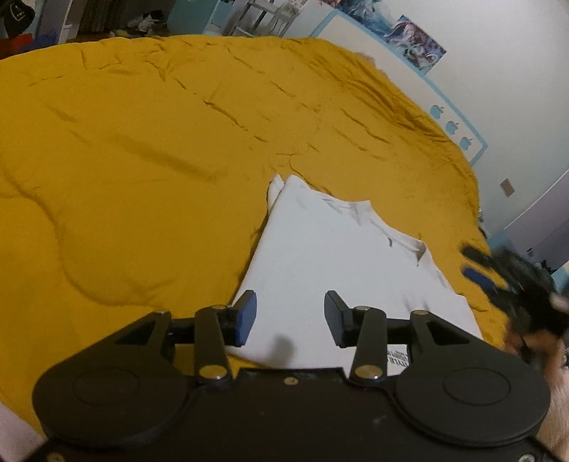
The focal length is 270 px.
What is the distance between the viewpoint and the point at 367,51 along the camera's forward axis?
1464 millimetres

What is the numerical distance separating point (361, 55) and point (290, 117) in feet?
4.599

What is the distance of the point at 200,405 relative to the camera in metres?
0.049

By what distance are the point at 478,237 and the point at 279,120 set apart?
1.094 m

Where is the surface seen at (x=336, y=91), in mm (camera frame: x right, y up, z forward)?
(181, 594, 1001)

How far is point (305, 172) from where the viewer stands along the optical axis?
1.410ft

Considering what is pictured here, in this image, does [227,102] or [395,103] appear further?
[395,103]

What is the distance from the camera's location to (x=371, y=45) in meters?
1.431

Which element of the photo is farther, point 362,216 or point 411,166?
point 411,166

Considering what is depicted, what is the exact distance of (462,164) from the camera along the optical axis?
58.24 inches

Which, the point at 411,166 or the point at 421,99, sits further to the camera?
the point at 421,99

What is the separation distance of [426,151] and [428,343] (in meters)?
1.536

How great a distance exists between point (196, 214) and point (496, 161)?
2.261 m

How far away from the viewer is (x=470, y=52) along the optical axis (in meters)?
1.216

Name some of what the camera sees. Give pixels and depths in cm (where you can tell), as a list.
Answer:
- white headboard (409,89): 152.4 cm
- white shirt (338,270)
- mustard bedspread (142,142)

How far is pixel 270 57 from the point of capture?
75.6cm

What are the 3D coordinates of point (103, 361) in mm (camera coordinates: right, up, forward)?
(-53, -37, 53)

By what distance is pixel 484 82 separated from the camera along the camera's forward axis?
1.304m
